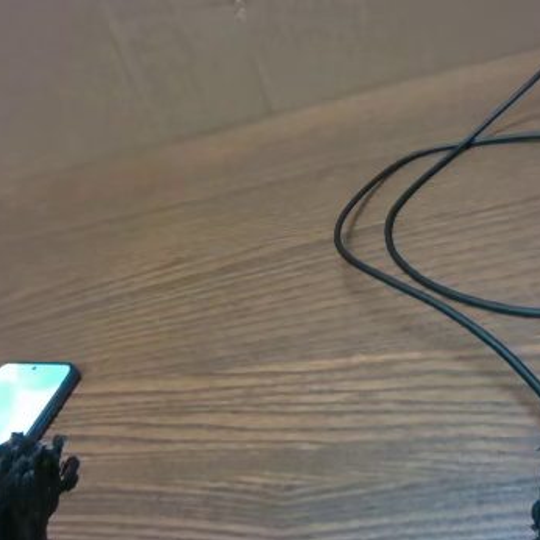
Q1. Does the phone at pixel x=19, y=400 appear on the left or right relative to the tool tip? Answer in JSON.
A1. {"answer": "left"}

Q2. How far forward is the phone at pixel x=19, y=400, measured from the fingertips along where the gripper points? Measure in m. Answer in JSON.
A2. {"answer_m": 0.190}

